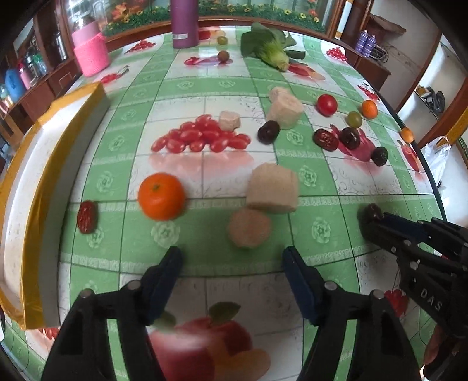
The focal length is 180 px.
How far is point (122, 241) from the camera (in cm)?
12.1
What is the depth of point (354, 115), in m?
0.185
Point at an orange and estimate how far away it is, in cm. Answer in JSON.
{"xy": [161, 195], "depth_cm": 11.1}
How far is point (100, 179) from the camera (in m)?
0.141
